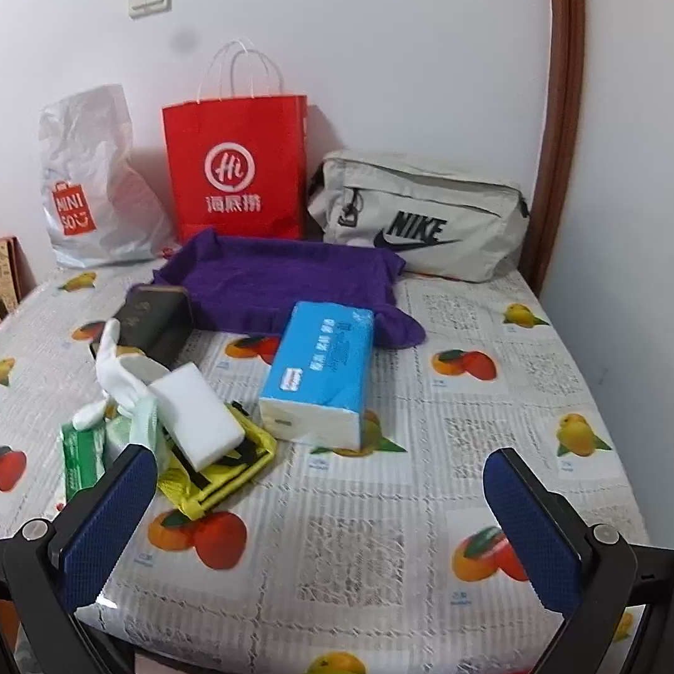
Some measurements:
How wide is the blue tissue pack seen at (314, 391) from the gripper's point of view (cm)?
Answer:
8.8
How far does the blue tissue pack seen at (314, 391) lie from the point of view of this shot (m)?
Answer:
0.326
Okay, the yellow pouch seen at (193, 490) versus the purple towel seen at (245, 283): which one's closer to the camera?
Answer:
yellow pouch
